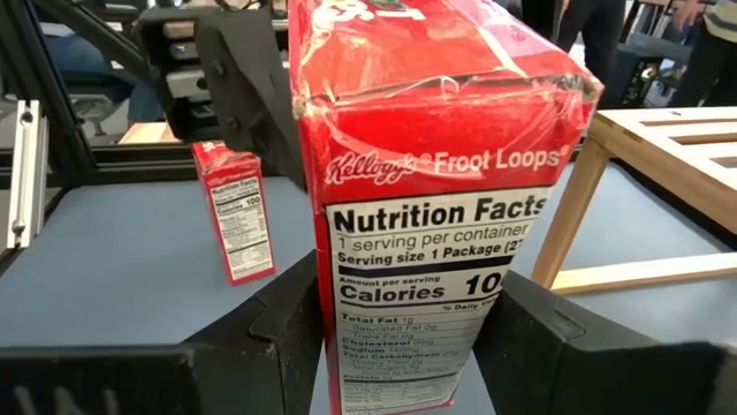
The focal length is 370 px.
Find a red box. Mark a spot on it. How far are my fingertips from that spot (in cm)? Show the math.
Where the fingertips would meet: at (403, 268), depth ≈ 10.9 cm
Red box: at (228, 168), depth ≈ 26.8 cm
Ahead = object depth - fingertip depth = 26.8 - 10.9 = 15.9 cm
Right of the fingertips ≈ -11.0 cm
Down from the fingertips ≈ -4.4 cm
Total distance = sqrt(ahead^2 + right^2 + down^2) = sqrt(15.9^2 + (-11.0)^2 + (-4.4)^2) = 19.8 cm
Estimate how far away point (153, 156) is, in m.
0.493
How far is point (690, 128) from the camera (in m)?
0.236
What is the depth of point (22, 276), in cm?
33.0
